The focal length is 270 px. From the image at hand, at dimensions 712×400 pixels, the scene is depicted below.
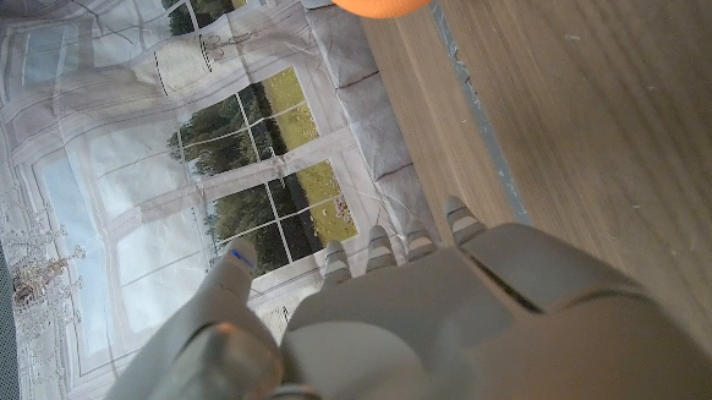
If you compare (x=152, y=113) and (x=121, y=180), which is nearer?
(x=121, y=180)

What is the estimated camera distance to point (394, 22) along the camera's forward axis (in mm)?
373

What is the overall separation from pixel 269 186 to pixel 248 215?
6.2 centimetres

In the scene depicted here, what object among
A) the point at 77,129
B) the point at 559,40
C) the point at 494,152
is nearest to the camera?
the point at 559,40

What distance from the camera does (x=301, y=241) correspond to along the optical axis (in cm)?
46.8

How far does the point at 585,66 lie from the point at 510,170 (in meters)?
0.098

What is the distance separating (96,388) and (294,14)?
747mm

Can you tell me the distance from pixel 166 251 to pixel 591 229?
1.753 ft

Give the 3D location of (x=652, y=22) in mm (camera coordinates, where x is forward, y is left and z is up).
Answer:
(113, -113, 62)

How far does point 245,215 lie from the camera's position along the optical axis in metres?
0.468

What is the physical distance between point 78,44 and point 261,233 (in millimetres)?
610

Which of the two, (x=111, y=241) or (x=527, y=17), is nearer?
(x=527, y=17)

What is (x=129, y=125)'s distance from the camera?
506 mm

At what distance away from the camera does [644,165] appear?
13.3cm

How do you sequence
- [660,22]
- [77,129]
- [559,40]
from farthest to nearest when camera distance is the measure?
[77,129]
[559,40]
[660,22]

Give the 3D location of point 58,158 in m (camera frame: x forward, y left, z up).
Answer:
(0.496, 0.582, 0.075)

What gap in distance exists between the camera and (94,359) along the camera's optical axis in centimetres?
44.3

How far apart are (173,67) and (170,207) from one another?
29.9cm

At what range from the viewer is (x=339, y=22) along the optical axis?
0.566 m

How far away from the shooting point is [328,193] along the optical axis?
0.500 meters

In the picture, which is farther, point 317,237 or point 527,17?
point 317,237

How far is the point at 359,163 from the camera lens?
516mm

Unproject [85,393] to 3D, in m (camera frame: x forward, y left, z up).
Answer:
(0.441, 0.472, -0.309)
